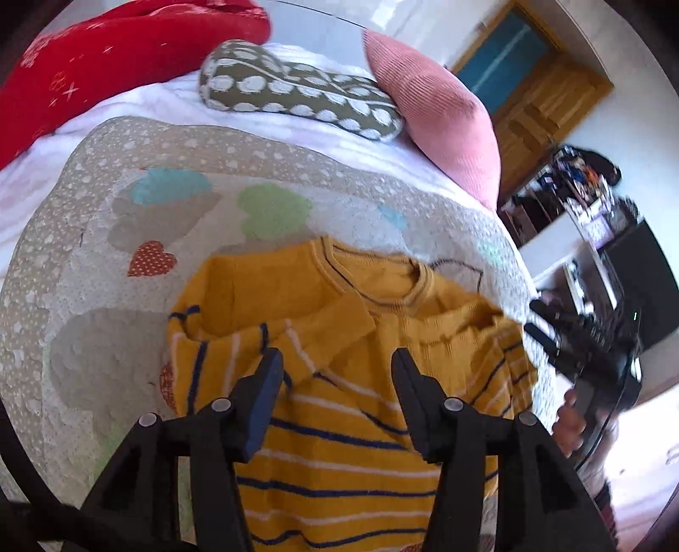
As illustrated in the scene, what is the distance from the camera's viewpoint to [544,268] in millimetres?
1253

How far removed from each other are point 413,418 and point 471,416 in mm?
21

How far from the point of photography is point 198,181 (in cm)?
24.8

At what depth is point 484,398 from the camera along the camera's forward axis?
0.230 meters

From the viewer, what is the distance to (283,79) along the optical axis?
0.331m

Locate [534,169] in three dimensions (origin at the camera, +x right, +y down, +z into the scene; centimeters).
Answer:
(175.8, -104.3, 166.3)

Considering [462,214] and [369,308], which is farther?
[462,214]

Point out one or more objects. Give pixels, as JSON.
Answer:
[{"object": "quilt", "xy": [85, 272]}, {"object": "mustard striped sweater", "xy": [340, 416]}]

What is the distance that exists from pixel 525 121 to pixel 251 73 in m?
2.829

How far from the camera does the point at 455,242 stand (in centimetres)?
39.5

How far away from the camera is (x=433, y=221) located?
0.400 metres

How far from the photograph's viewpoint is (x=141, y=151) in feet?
0.741

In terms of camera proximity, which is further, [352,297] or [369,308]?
[369,308]

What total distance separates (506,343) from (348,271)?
21.9 cm

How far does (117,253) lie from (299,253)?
0.591 feet

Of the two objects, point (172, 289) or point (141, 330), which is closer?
point (141, 330)

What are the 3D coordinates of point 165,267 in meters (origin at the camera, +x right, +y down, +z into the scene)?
(-0.152, -0.016, 0.195)

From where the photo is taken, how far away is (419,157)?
1.806 feet
